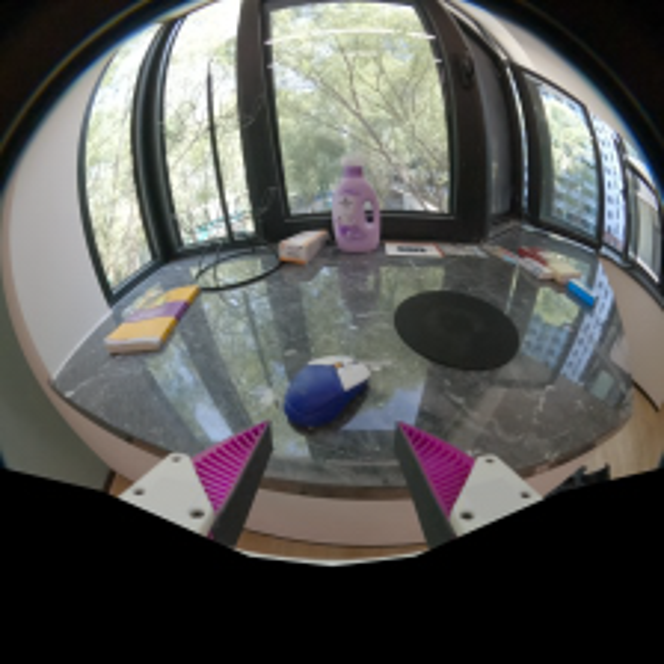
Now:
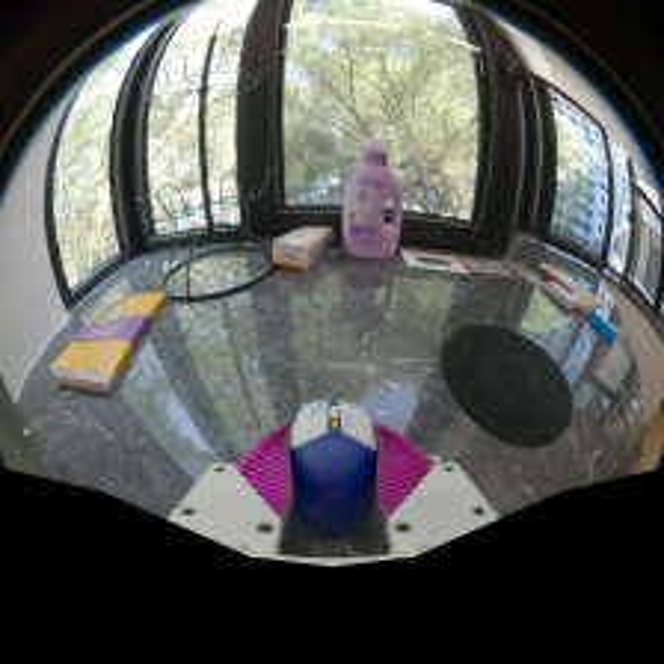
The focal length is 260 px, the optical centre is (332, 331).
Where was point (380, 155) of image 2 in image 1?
[357, 169]
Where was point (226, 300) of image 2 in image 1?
[246, 288]
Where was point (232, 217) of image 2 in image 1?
[249, 226]
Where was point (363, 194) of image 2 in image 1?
[345, 201]
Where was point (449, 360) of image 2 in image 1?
[401, 313]
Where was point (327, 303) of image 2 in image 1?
[322, 287]
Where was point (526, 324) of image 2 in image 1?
[484, 290]
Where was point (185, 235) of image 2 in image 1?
[209, 244]
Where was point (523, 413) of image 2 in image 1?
[459, 347]
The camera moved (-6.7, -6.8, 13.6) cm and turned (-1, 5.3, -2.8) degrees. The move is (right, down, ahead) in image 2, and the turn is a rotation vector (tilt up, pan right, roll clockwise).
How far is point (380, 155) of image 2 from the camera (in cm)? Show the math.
Match in image 1: (357, 169)
Lens distortion: too large to triangulate
Depth by eye ≈ 42.6 cm
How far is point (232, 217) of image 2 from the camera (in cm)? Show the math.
Match in image 1: (249, 226)
Lens distortion: too large to triangulate
Depth by eye ≈ 65.2 cm
